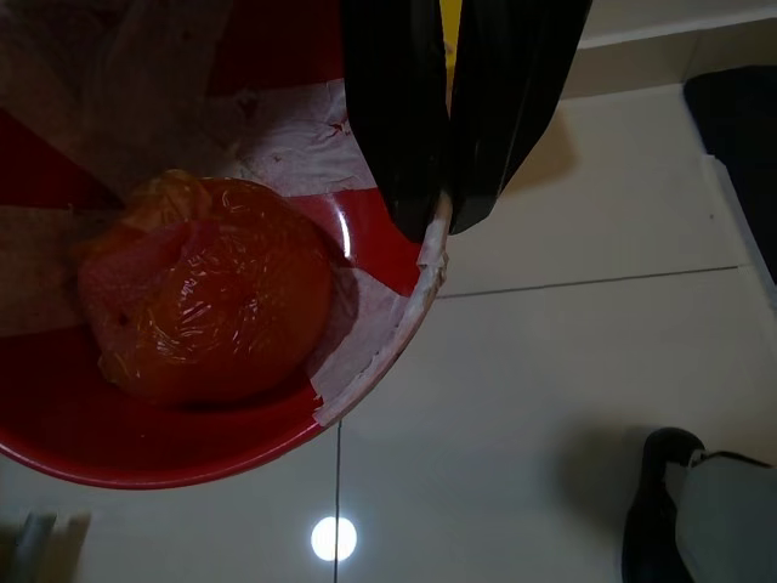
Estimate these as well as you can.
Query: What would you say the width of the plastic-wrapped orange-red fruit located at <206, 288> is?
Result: Looks like 7.1 centimeters.
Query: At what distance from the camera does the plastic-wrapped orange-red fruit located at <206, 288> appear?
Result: The depth is 11.7 centimeters.
